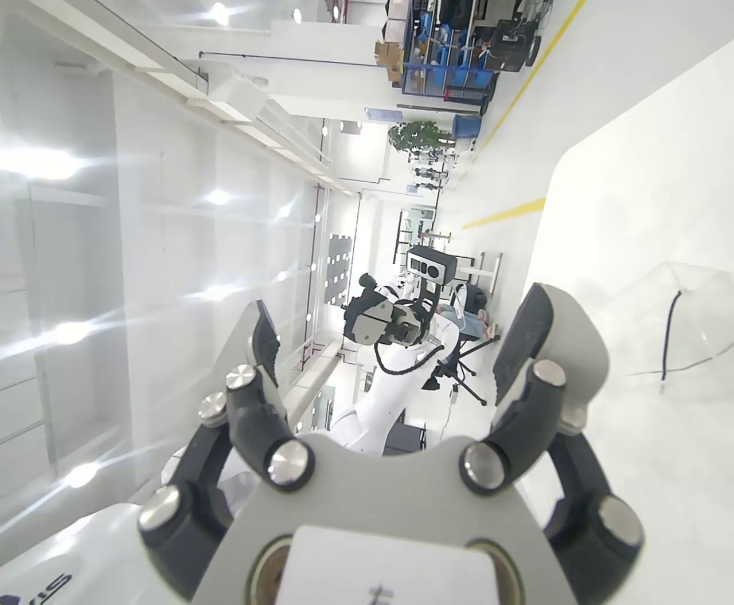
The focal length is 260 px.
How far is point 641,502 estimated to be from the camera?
0.233 meters

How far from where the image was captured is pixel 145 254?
3.430m

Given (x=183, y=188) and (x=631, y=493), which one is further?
(x=183, y=188)

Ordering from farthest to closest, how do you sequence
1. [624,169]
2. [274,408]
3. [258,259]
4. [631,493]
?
1. [258,259]
2. [624,169]
3. [631,493]
4. [274,408]

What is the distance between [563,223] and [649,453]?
0.352 meters

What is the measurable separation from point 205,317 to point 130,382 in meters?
1.167

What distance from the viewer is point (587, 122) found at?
1702 millimetres

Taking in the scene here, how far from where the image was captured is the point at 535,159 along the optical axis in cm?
236.9

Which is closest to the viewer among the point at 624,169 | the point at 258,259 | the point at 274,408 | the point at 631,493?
the point at 274,408

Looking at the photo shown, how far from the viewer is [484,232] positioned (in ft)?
11.688

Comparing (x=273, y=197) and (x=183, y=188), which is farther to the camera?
(x=273, y=197)

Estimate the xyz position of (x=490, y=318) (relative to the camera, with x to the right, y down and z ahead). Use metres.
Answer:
(1.091, 0.391, 2.758)

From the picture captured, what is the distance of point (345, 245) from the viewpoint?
6.763 metres

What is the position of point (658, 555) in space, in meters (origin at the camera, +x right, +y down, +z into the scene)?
(0.225, 0.228, 0.209)

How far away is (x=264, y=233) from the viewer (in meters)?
5.161

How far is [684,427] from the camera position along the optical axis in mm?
211

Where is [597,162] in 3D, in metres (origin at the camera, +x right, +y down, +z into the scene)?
(0.322, -0.185, 0.394)

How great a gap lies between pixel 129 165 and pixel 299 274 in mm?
3415

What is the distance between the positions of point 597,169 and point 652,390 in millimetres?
321

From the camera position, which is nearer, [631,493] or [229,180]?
[631,493]

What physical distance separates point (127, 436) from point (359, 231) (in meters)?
5.499

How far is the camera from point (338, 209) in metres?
6.838

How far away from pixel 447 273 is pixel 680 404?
0.239 meters
